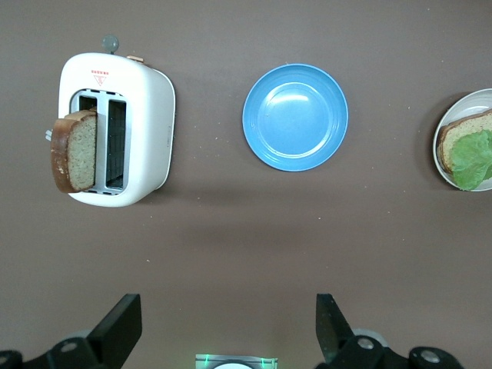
the blue plate width:
8 in.
depth of the bread slice at pixel (74, 131):
15 in.
the toaster at pixel (132, 96) depth:
16 in.
est. distance the bread slice at pixel (74, 131) to the toaster at pixel (132, 96):
4 in.
